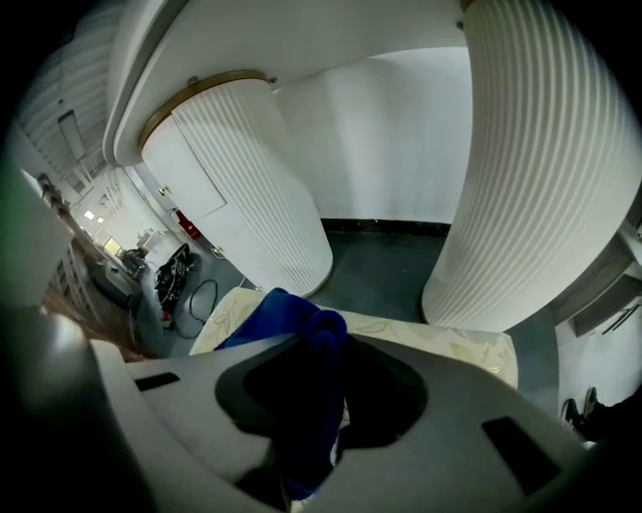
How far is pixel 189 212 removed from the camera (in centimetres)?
29.7

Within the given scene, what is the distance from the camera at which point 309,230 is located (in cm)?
47.8

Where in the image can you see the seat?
[471, 351]

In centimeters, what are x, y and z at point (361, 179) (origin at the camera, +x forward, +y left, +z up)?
(57.7, -16.0, 31.7)

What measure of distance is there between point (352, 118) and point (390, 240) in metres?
0.542

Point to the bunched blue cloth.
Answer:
(285, 311)

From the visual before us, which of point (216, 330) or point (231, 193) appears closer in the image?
point (216, 330)

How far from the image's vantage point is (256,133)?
24.4cm

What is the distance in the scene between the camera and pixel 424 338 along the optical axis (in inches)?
3.53

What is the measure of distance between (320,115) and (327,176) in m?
0.250

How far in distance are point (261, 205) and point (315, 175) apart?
0.410 m

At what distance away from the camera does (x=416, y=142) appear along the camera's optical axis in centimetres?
39.0

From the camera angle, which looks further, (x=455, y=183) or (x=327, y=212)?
(x=327, y=212)

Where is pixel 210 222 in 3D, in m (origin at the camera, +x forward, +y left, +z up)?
(0.317, 0.277, 0.082)

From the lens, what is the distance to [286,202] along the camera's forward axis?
1.215 ft

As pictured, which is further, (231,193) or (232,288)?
(232,288)

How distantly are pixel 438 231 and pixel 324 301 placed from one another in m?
0.614

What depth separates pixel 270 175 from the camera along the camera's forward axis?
30.9 cm

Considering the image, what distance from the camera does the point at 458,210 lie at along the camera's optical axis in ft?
0.769
